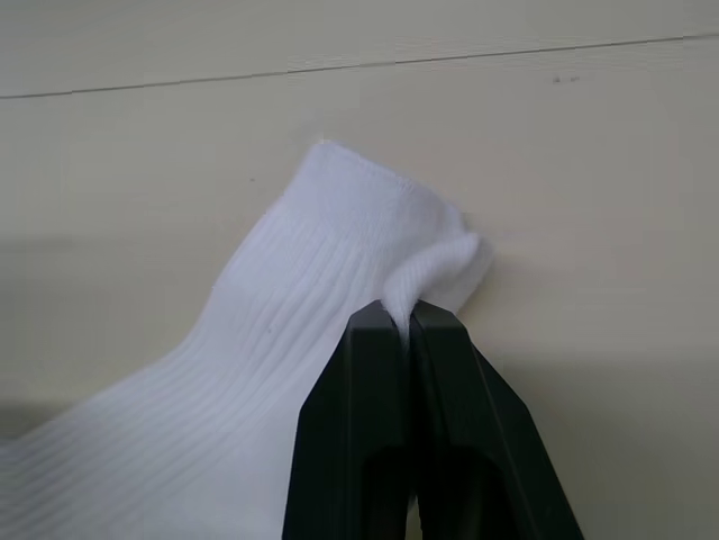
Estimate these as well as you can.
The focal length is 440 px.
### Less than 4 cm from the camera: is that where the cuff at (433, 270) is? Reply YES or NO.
NO.

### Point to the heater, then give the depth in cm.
This image doesn't seem to have a heater in it.

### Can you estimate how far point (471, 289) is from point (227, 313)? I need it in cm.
Point (227, 313) and point (471, 289) are 6.6 cm apart.

